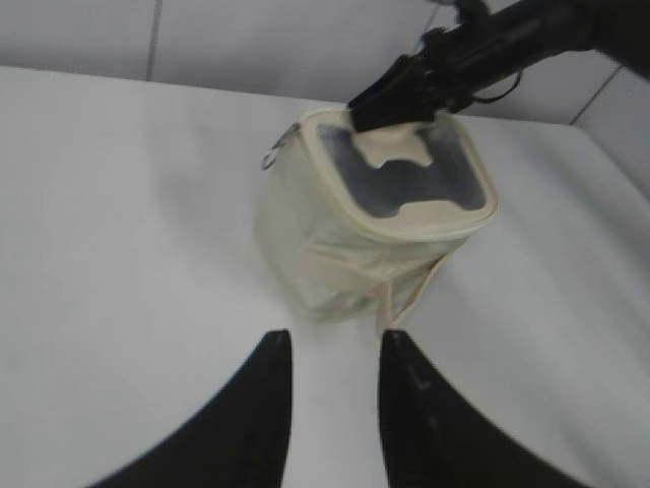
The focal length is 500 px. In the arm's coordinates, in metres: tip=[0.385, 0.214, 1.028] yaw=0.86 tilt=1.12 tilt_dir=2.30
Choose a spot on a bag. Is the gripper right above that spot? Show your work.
Bag: at (345, 254)
Spot straight below the gripper: below the picture
Error right in the picture ~ 0.067 m
Error up in the picture ~ 0.199 m
Picture right, in the arm's axes = (cos(yaw), sin(yaw)) = (cos(0.86), sin(0.86)) = (0.652, 0.758)
Picture up, in the arm's axes = (-sin(yaw), cos(yaw)) = (-0.758, 0.652)
Move = error right * picture right + error up * picture up = 0.067 * (0.652, 0.758) + 0.199 * (-0.758, 0.652) = (-0.107, 0.181) m
Goal = tip + move = (0.385, 0.214) + (-0.107, 0.181) = (0.278, 0.395) m
Length of the move = sqrt((-0.107)**2 + 0.181**2) = 0.210 m
Lined up (within 0.02 m)? 0.210 >= 0.02, so no
